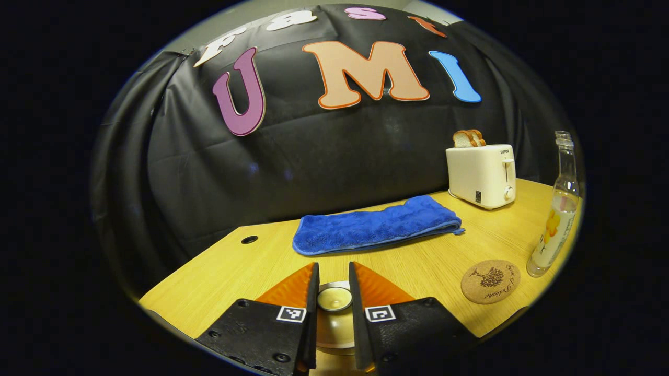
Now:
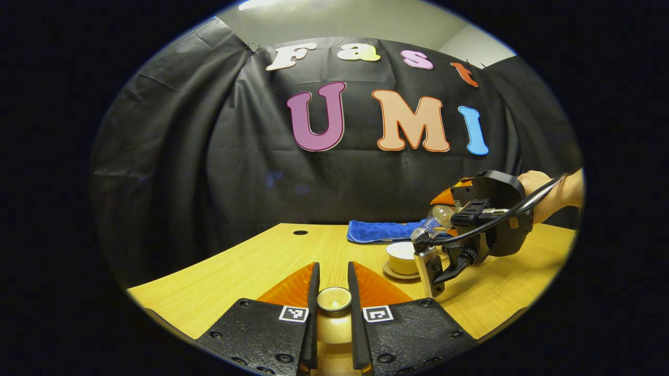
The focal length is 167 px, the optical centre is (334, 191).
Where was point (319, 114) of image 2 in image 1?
[241, 90]
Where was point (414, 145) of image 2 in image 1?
[375, 96]
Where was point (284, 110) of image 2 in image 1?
[211, 100]
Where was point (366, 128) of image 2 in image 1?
[302, 89]
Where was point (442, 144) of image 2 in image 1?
[417, 91]
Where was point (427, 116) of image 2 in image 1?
[387, 60]
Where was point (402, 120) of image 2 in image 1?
[350, 69]
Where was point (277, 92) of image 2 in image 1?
[204, 84]
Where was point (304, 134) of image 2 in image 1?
[232, 118]
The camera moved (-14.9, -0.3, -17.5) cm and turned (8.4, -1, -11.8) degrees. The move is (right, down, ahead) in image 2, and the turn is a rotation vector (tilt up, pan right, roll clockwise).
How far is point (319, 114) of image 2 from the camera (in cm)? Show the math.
Same point in image 1: (241, 90)
Lens distortion: too large to triangulate
Depth by eye ≈ 60.0 cm
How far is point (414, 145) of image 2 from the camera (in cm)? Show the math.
Same point in image 1: (375, 96)
Lens distortion: too large to triangulate
Depth by eye ≈ 60.1 cm
